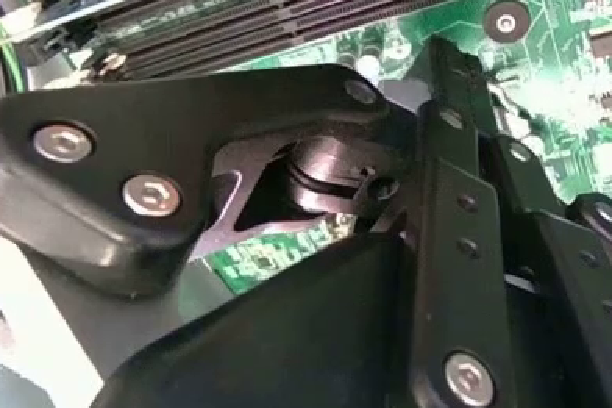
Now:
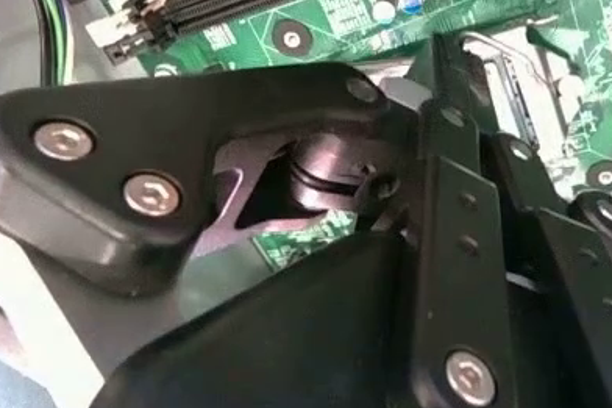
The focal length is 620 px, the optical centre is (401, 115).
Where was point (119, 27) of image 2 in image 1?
hidden
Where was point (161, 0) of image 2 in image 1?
[121, 59]
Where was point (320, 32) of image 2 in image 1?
hidden
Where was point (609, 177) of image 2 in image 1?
hidden
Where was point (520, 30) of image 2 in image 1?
hidden
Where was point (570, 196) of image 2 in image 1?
hidden
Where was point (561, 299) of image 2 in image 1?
on the gripper
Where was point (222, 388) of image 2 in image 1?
on the gripper
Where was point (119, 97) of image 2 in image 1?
on the gripper
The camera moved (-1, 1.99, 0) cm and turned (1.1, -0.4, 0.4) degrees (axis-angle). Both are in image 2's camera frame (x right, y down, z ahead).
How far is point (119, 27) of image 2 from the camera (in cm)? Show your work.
Match in image 1: hidden, so can't triangulate
Estimated depth ~ 16.6 cm
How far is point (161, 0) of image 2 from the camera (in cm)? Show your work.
Match in image 1: (121, 59)
Lens distortion: small
Corrected for the turn = (121, 59) rotated by (-1.1, 0.4, -0.4) degrees = (126, 73)
Parallax in y = 73 - 0 = 73 px
Pixels from centre = 73 - 115 = -42 px
Depth = (focal length * move down - pixels from centre * move ahead) / parallax = (620 * 1.99 - (-42) * 0) / 73 = (1233.8 - 0) / 73 = 1233.8 / 73 = 16.9 cm
